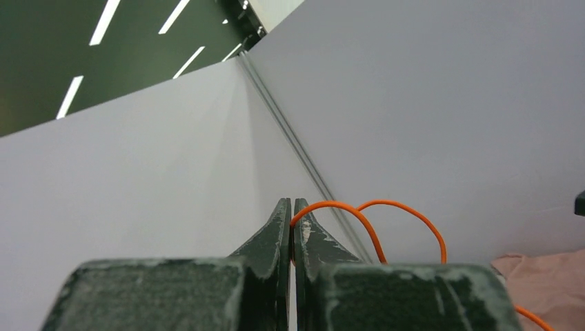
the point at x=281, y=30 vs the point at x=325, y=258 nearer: The point at x=325, y=258
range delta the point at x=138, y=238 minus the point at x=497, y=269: -0.204 m
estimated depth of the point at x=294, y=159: 1.054 m
